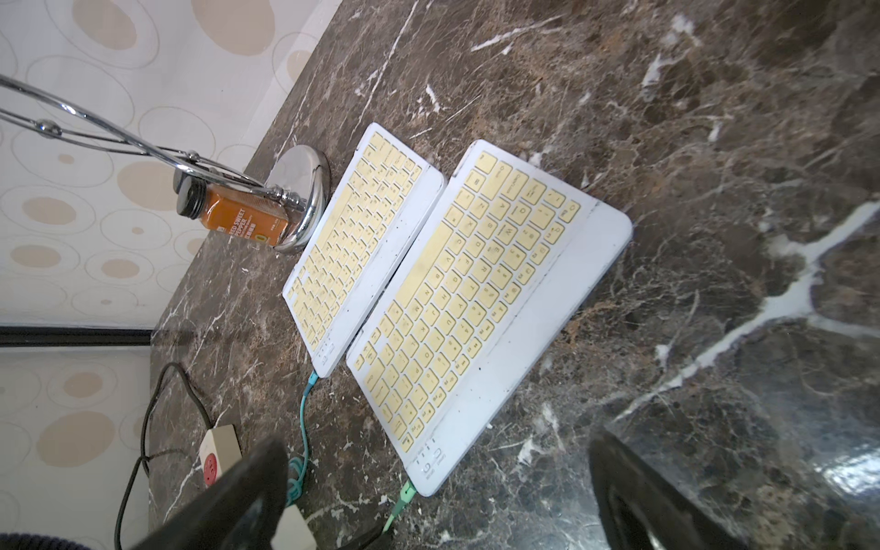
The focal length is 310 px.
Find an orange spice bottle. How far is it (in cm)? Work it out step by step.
Pixel: (233, 212)
Opposite edges: (226, 232), (238, 191)
Size in the image = √((238 - 226)² + (232 - 191)²) = 43 px
True size ≈ 4.8 cm
Distance = focal length × true size / size in the image = 310 × 4.8 / 43 = 34.6 cm
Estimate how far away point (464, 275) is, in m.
0.26
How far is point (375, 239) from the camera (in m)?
0.33
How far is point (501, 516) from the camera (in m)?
0.21
